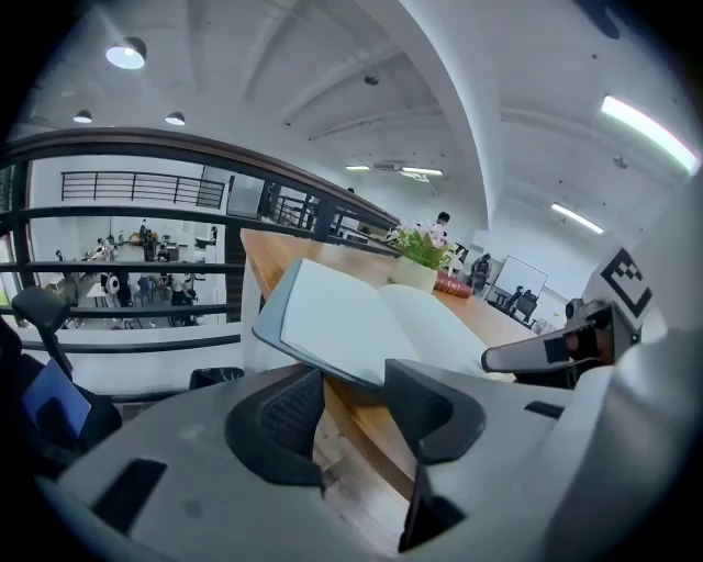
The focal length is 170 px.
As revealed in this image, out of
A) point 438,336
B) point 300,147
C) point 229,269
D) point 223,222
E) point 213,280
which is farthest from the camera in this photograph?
point 300,147

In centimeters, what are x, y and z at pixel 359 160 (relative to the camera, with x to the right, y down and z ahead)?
(17.4, -397.5, 489.6)

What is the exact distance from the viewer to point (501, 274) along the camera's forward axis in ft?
10.96

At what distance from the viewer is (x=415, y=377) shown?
2.89 inches

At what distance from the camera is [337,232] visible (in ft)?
8.62

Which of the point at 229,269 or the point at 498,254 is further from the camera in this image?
the point at 498,254

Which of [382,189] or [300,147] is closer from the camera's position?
[300,147]

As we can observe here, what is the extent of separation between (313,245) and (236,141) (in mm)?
5313

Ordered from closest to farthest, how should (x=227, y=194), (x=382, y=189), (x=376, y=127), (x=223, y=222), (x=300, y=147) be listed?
(x=223, y=222) < (x=376, y=127) < (x=227, y=194) < (x=300, y=147) < (x=382, y=189)

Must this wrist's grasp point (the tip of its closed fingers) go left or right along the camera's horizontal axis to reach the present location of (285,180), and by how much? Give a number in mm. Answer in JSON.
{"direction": "left", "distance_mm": 247}

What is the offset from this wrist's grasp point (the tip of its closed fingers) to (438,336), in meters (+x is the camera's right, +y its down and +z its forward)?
(0.095, 0.018, 0.075)

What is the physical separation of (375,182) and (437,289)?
19.299ft

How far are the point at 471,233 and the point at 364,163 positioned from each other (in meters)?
4.01

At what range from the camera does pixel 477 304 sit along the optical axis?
2.032 ft

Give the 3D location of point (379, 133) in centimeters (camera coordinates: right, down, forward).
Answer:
(60.6, -354.1, 324.8)

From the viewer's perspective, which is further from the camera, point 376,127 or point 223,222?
point 376,127

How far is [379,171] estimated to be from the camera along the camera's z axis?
5106mm

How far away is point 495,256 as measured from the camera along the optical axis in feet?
11.28

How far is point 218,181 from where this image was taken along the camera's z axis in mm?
3392

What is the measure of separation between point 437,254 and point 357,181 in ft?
20.45

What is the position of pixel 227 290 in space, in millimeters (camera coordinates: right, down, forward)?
(-2171, 200, 2446)

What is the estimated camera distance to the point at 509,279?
3.21 m

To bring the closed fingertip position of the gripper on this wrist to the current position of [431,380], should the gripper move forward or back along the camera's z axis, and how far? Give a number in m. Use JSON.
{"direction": "back", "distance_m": 0.042}

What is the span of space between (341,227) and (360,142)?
323.5 centimetres

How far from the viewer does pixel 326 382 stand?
0.11 meters

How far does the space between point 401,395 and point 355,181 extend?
656.4 centimetres

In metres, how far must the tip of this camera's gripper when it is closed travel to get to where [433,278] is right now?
0.36
